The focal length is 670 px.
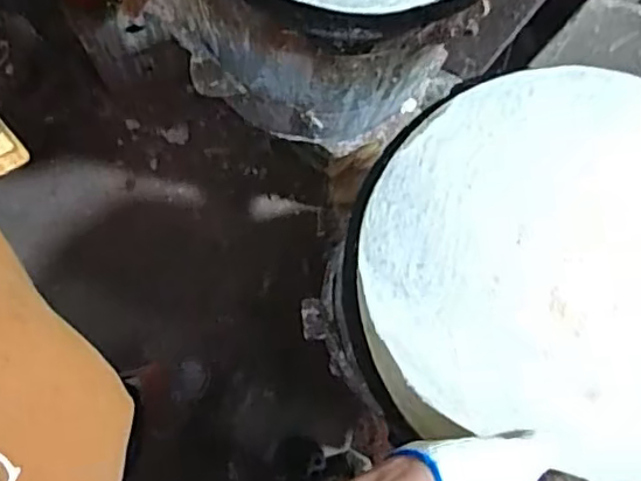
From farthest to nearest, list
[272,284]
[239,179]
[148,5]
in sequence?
[239,179]
[272,284]
[148,5]

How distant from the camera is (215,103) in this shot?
1.302 meters

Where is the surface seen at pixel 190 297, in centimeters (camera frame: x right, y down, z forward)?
(-24.8, 10.7, 124.1)

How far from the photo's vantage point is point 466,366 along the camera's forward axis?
527 mm

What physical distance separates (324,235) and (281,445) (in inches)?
15.94

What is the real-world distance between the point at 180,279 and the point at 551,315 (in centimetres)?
82.5

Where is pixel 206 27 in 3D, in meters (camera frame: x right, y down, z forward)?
(-0.141, -0.260, 0.806)

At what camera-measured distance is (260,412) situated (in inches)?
48.73

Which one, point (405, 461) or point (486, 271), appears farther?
point (486, 271)

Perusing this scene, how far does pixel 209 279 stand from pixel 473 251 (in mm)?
765

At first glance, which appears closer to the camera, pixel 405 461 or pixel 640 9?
pixel 405 461

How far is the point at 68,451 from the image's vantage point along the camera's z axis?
11.22 inches

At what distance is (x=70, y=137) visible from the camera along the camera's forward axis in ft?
4.346

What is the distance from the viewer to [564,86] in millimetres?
591

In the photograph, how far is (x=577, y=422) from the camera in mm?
516

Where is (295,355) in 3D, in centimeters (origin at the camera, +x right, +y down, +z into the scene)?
(-4.9, 21.5, 124.9)

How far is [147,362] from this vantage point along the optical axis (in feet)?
3.958

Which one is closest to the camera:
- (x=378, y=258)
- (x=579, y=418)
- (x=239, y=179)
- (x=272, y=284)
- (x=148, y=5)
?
(x=579, y=418)

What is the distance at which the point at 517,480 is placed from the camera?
0.468m

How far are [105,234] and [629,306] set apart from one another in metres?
0.959

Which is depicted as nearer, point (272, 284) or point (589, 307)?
point (589, 307)

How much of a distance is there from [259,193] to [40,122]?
0.471m

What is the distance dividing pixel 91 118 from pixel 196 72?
0.570m
